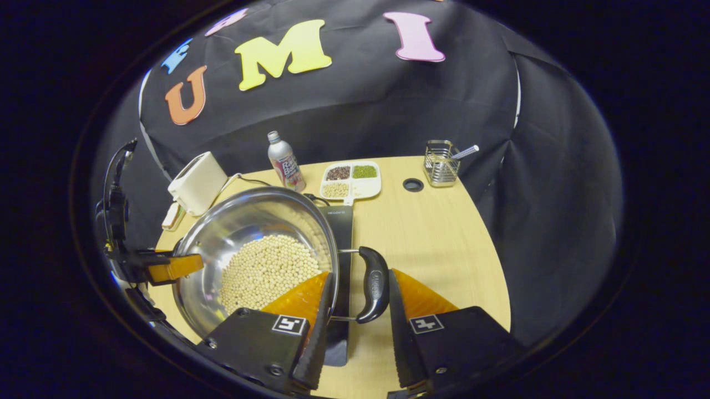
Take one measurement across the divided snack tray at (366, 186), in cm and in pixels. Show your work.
Real size ≈ 16.3 cm
Edge pixels: (320, 184), (380, 181)
Size in pixels = √((380 − 320)² + (184 − 181)²) = 60 px
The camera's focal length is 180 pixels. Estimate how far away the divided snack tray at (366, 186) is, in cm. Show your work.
Distance = focal length × real size ÷ size in pixels = 180 × 16.3 ÷ 60 = 48.9 cm
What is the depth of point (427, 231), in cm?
34.0
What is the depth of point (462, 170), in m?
0.666
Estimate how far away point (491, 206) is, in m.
0.698
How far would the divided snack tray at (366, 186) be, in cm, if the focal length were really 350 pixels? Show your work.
Distance = focal length × real size ÷ size in pixels = 350 × 16.3 ÷ 60 = 95.1 cm
